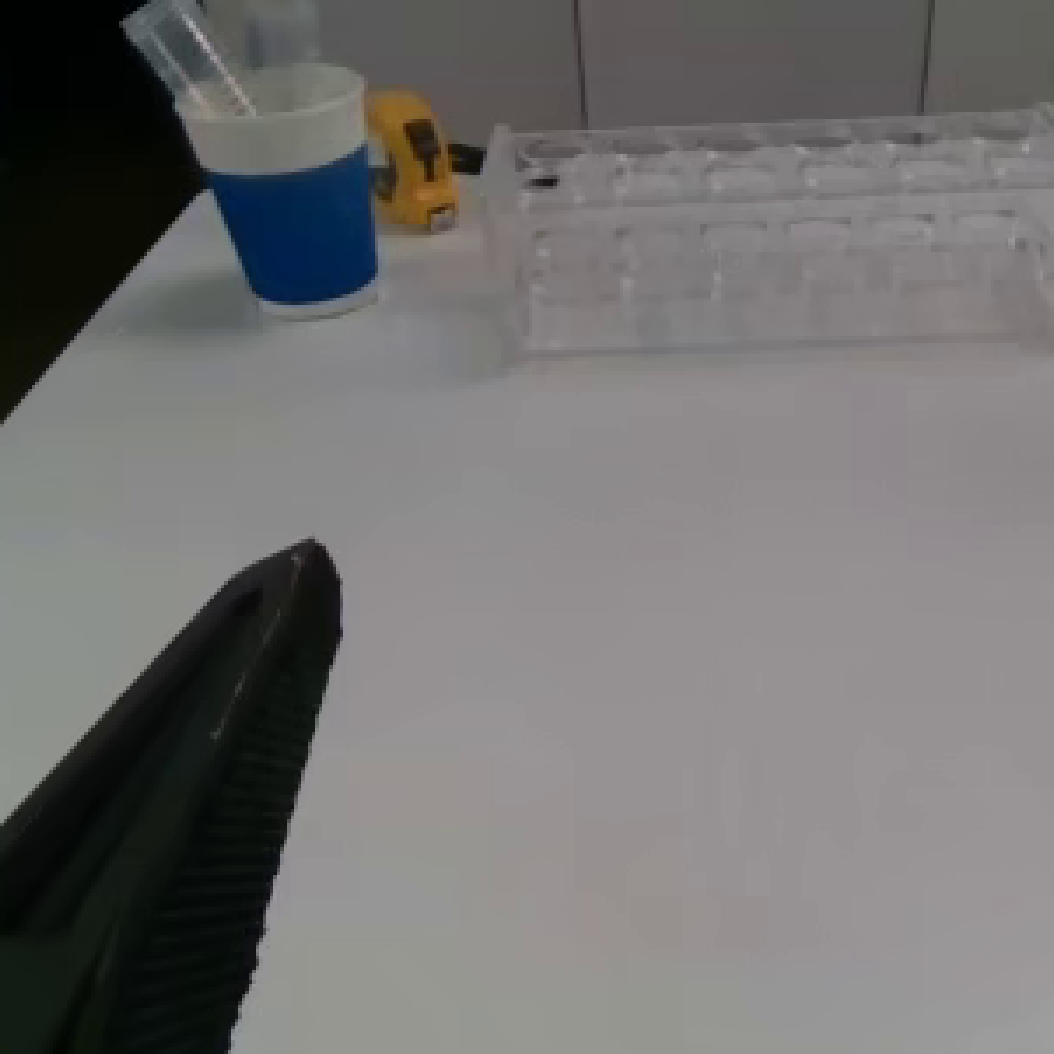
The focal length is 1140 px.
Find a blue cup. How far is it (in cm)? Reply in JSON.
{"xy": [281, 155], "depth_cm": 46.2}
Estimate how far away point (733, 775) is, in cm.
29.7
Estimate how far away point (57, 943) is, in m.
0.072
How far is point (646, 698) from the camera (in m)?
0.321
